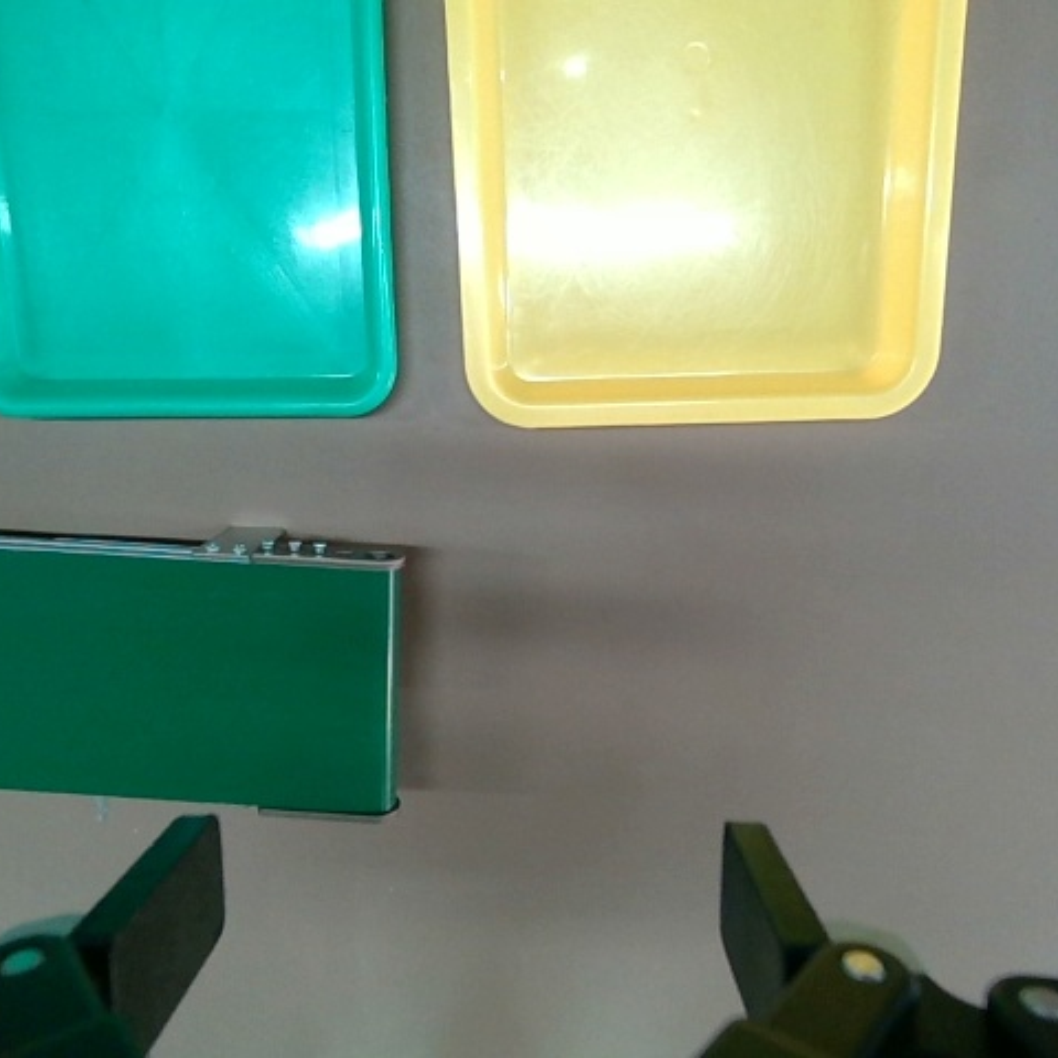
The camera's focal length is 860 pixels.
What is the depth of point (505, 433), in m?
0.515
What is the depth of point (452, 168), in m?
0.480
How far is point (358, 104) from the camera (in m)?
0.469
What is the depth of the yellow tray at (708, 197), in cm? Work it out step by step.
Physical span ≈ 26.3 cm
Edge pixels: (459, 213), (948, 213)
Span in pixels = 948 - 459 = 489 px
Depth = focal length · physical span / span in pixels = 860 · 26.3 / 489 = 46.3 cm
